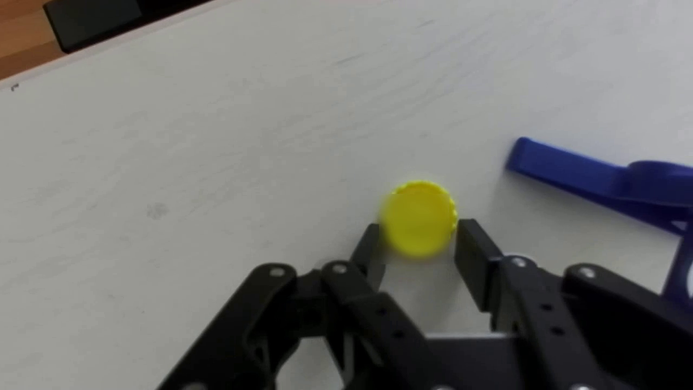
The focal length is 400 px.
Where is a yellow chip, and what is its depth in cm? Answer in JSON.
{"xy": [417, 213], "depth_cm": 16.4}
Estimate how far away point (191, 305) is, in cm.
16.1
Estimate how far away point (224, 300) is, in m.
0.162
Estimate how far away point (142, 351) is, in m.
0.159
